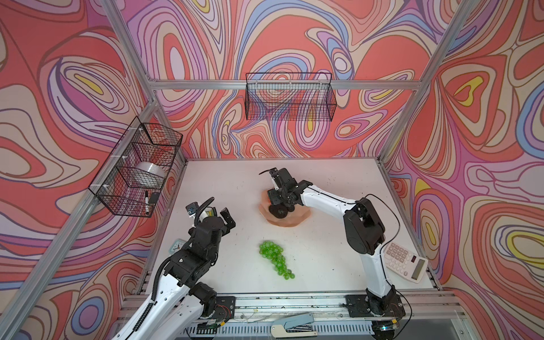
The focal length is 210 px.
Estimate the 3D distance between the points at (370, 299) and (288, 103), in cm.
87.4
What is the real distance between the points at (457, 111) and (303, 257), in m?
0.803
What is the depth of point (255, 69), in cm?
90.1
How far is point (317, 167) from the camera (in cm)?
121.6
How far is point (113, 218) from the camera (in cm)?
73.2
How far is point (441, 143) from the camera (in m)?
0.836
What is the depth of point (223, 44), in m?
0.827
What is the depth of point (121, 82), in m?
0.774
